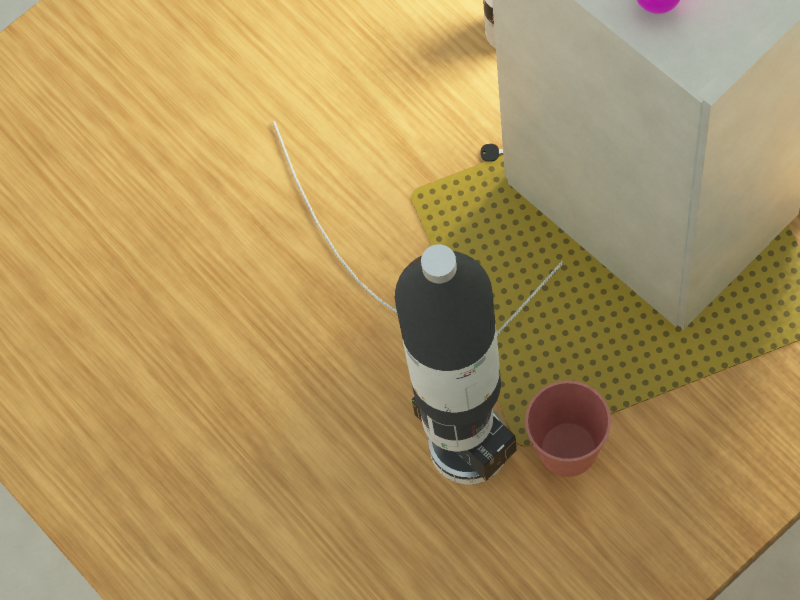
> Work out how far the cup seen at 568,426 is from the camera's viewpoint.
around 2.34 m
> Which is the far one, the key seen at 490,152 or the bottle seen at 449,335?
the key
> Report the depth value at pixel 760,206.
around 2.26 m
